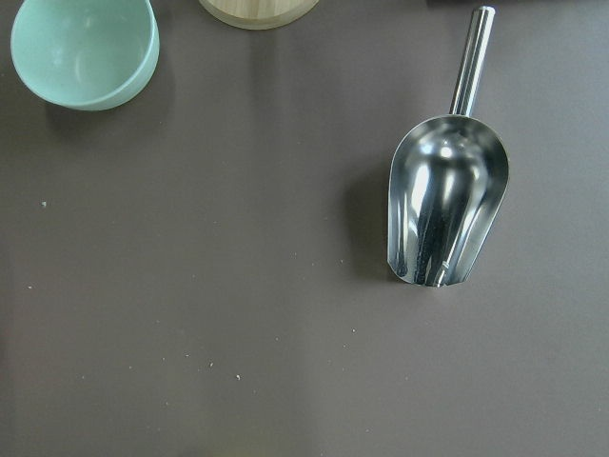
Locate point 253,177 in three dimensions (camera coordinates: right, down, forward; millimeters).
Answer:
(-49, -47, 419)

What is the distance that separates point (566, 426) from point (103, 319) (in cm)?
42.2

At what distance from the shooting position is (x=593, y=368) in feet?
1.225

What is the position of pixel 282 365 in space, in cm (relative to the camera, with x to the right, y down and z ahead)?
(-2.1, 12.4, 39.6)

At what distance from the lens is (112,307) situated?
415 mm

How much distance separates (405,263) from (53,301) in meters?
0.333

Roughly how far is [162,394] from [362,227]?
0.238 m

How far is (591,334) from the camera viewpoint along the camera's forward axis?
0.377m

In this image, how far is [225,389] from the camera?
0.398 metres

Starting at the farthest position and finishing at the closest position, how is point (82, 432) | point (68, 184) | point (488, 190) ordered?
point (68, 184) → point (82, 432) → point (488, 190)

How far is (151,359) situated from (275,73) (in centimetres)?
29.5

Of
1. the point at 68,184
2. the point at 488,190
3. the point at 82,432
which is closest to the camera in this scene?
the point at 488,190

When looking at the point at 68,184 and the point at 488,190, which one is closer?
the point at 488,190

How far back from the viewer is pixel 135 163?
43.1 centimetres

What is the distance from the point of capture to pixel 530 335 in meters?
0.381

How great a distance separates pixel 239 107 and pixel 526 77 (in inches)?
10.69

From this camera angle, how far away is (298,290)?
0.403 meters

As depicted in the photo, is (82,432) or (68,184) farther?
(68,184)

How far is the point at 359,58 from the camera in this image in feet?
1.392

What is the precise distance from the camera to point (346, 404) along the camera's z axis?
38.7 cm

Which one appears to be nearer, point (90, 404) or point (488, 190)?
point (488, 190)

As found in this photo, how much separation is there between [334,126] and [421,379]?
0.243 m

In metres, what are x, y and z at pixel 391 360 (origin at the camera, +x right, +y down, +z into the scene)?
(0.076, 0.118, 0.389)
